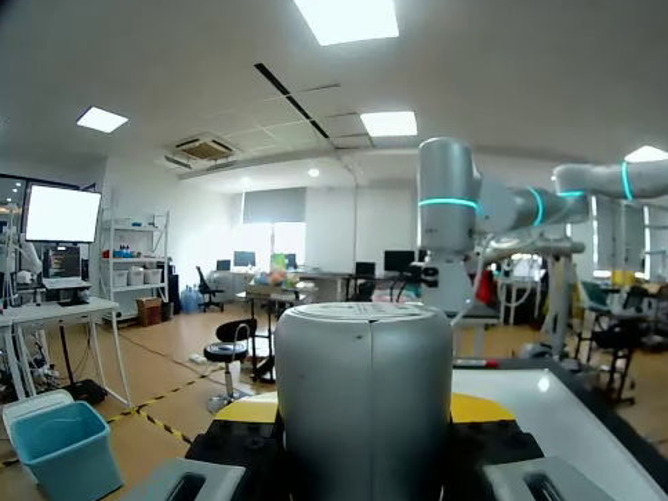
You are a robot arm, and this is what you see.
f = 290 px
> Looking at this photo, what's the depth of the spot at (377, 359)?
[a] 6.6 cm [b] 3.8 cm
[a]
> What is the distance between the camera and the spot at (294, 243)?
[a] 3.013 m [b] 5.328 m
[b]
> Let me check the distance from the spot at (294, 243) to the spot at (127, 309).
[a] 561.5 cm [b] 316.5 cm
[b]
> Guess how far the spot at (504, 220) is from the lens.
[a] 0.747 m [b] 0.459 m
[b]
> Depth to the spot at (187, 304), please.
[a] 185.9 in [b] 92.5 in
[a]
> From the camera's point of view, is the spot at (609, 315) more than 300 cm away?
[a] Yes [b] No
[b]
